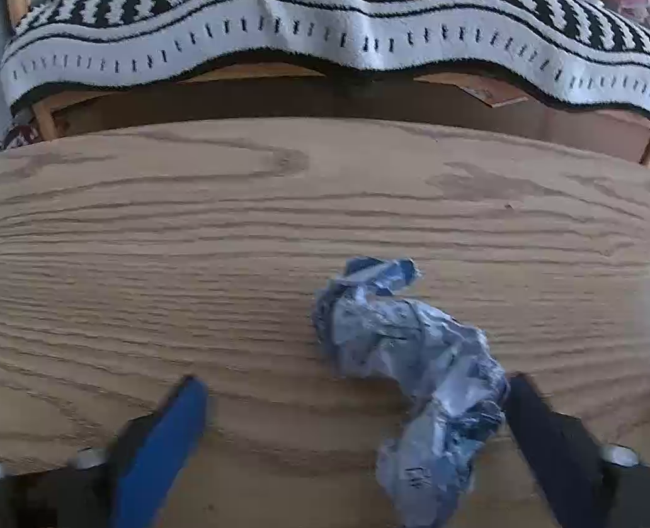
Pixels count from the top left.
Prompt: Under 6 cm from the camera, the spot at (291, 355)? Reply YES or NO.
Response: NO

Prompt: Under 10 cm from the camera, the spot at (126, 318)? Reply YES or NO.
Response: NO

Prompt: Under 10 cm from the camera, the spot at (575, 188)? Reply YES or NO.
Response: NO

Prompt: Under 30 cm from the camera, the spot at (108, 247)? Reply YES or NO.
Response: YES

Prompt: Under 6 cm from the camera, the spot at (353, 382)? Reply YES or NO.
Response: NO

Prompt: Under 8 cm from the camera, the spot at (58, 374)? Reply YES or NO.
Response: NO

